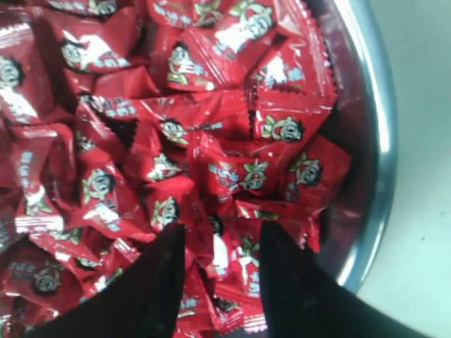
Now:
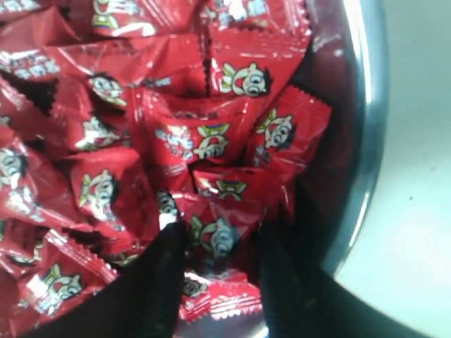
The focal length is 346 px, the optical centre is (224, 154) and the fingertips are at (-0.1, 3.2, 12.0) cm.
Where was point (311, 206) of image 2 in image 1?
[333, 238]
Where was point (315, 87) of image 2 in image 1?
[338, 137]
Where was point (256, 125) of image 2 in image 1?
[289, 165]
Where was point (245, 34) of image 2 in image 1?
[284, 94]
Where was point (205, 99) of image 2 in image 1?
[250, 142]
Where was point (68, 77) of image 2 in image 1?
[145, 122]
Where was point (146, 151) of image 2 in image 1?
[201, 182]
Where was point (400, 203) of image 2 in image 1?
[414, 242]
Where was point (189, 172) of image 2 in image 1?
[233, 202]
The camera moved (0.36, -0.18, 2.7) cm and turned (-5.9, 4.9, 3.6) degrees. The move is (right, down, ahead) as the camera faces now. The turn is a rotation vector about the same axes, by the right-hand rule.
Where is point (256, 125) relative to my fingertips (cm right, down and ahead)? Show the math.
In image 1: (289, 165)
Lens distortion: small
Without the rotation = (289, 165) rotated by (5.9, -4.9, -3.6) degrees = (258, 126)
Parallax in x = 258 - 256 = 2 px, too small to triangulate
Estimated depth ≈ 12.3 cm
Right of the camera = (x - centre x) · depth / focal length = (256 - 224) · 12.3 / 346 = 1.1 cm
Down from the camera = (y - centre y) · depth / focal length = (125 - 154) · 12.3 / 346 = -1.0 cm
From the fingertips = (right, down, depth) - fingertips = (1.1, -1.0, 12.3) - (-0.1, 3.2, 12.0) = (1.2, -4.2, 0.3) cm
If I closed now, would that point be between the fingertips? no
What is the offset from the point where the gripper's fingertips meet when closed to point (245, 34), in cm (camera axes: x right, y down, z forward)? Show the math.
In image 1: (284, 94)
Lens distortion: small
Without the rotation = (284, 94) rotated by (5.9, -4.9, -3.6) degrees = (250, 55)
Parallax in y = 55 - 34 = 21 px
Pixels from centre = 55 - 154 = -99 px
Depth = (focal length · move down - pixels from centre · move ahead) / parallax = (346 · (-0.18) - (-99) · 2.7) / 21 = (-62.28 - (-267.3)) / 21 = 205.02 / 21 = 9.8 cm
Right of the camera = (x - centre x) · depth / focal length = (245 - 224) · 9.8 / 346 = 0.6 cm
Down from the camera = (y - centre y) · depth / focal length = (34 - 154) · 9.8 / 346 = -3.4 cm
From the fingertips = (right, down, depth) - fingertips = (0.6, -3.4, 9.8) - (-0.1, 3.2, 12.0) = (0.7, -6.6, -2.2) cm
If I closed now, would that point be between the fingertips? no
